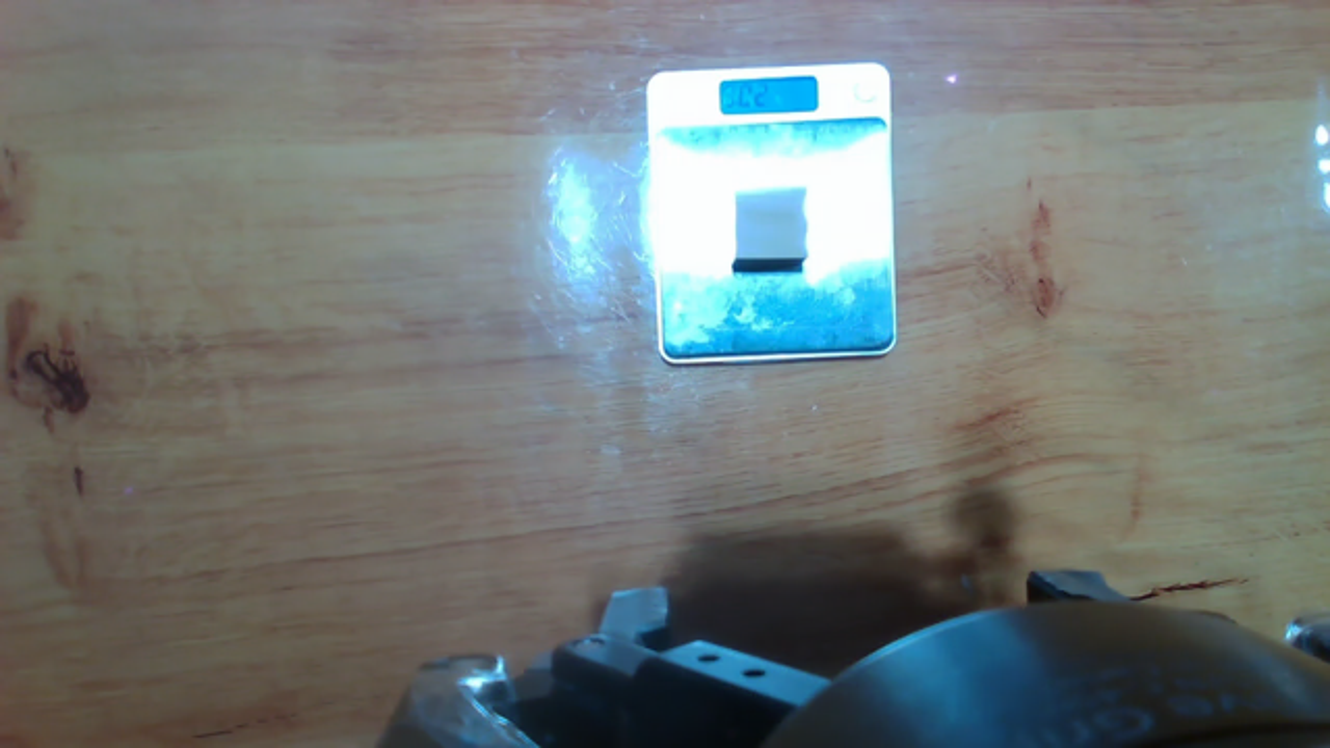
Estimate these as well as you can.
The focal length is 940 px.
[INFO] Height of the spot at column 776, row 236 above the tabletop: 4.3cm
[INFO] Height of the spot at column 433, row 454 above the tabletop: 0.0cm
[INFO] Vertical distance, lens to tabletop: 42.6cm
